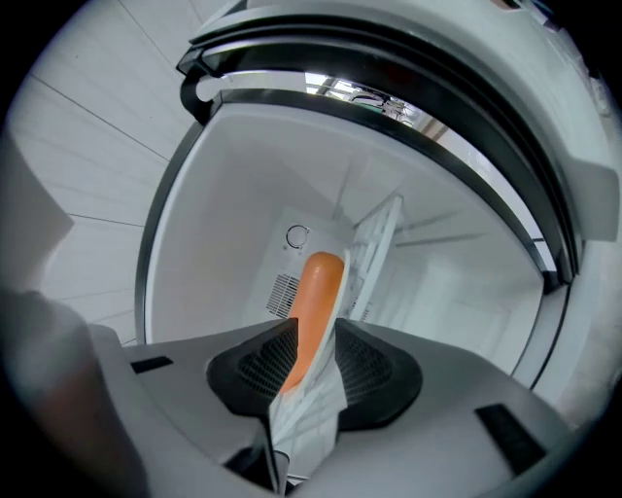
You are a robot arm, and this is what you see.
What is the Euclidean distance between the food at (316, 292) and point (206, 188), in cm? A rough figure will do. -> Roughly 13 cm
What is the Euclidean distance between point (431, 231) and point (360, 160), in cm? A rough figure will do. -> Roughly 11 cm
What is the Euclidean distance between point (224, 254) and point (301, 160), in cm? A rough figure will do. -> Roughly 13 cm
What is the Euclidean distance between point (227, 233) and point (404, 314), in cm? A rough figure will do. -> Roughly 35 cm
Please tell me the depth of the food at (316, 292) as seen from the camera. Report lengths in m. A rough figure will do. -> Roughly 0.13 m
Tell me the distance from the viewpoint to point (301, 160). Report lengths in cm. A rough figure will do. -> Roughly 11 cm
